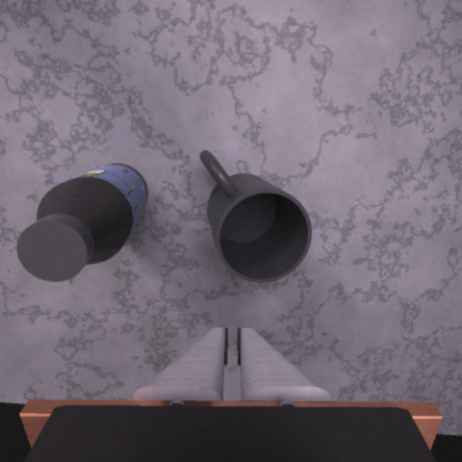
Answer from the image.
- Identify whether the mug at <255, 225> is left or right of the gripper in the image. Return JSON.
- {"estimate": "right"}
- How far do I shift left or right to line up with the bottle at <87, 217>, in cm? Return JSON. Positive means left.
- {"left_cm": 7.6}
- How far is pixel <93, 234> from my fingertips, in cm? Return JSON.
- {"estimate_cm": 8.8}
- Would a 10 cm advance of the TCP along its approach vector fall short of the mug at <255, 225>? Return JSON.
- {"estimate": true}
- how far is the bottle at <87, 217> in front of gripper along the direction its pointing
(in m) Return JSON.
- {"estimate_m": 0.041}
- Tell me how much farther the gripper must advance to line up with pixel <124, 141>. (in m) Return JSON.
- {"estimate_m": 0.186}
